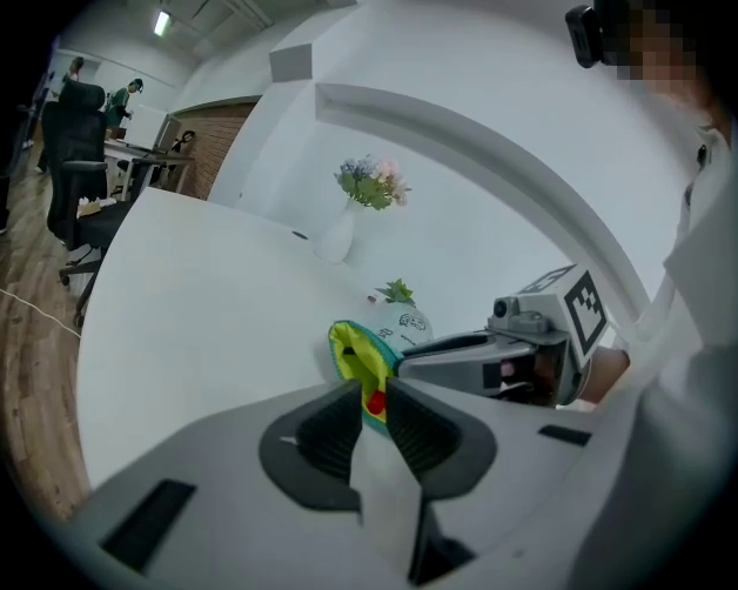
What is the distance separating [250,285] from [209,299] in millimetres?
69

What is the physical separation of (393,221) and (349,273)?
33.6cm

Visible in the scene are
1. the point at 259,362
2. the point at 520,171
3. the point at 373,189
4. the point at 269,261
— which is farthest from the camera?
the point at 520,171

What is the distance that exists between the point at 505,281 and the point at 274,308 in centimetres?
78.7

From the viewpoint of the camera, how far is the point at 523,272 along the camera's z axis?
0.58 m

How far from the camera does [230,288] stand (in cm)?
19.1

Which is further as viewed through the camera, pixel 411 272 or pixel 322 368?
pixel 411 272

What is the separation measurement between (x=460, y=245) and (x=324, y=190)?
0.69m

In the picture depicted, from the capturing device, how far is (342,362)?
5.83 inches

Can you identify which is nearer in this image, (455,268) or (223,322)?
(223,322)

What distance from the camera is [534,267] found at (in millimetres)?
562

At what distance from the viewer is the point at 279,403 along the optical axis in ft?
0.24

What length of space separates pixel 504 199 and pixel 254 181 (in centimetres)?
120.7

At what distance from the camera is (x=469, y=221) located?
0.63m

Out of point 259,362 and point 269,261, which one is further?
point 269,261

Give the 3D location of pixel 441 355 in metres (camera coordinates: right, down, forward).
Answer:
(0.051, 0.043, 0.117)

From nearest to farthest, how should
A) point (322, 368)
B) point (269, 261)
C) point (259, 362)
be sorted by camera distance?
point (259, 362)
point (322, 368)
point (269, 261)

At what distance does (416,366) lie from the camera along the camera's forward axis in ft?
0.39

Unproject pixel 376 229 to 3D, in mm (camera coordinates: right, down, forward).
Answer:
(33, -290, 757)

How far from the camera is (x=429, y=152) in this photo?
63.4 cm

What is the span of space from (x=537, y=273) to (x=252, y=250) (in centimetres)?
95.4

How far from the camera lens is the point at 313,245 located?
24.72 inches

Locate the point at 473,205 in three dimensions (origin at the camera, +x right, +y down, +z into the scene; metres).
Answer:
(0.422, -0.368, 0.615)
